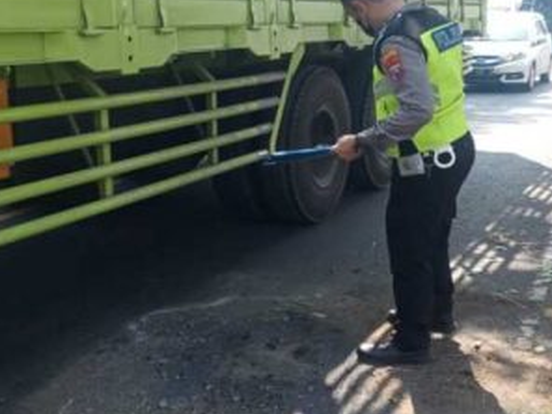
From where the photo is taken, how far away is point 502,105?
15496mm

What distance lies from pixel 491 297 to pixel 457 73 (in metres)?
1.54

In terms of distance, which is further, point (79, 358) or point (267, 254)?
point (267, 254)

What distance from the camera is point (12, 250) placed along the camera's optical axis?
6.33m

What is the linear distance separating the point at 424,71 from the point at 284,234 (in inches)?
112

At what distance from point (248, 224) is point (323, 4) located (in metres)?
1.68

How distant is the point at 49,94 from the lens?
15.1 ft

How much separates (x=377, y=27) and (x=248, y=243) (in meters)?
2.51

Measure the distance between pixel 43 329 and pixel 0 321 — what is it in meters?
0.27

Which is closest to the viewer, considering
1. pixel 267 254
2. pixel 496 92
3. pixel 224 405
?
pixel 224 405

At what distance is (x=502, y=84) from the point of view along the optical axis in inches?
689

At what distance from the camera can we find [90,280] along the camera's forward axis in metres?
5.74

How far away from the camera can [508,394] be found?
4.07m

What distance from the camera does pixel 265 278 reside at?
575cm

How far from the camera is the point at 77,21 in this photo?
406 cm

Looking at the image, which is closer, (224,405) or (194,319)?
(224,405)

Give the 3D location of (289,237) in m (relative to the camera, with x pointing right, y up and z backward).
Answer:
(0.10, -0.22, -6.74)

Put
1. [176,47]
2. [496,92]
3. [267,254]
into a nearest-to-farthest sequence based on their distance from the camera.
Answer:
1. [176,47]
2. [267,254]
3. [496,92]

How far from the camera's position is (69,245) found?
21.3ft

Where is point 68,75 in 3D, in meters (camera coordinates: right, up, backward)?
(-0.92, 0.58, -4.37)

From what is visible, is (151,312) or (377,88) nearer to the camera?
(377,88)

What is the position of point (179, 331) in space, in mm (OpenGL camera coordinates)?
(-481, -623, -4860)

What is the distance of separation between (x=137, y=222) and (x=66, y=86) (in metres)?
2.65
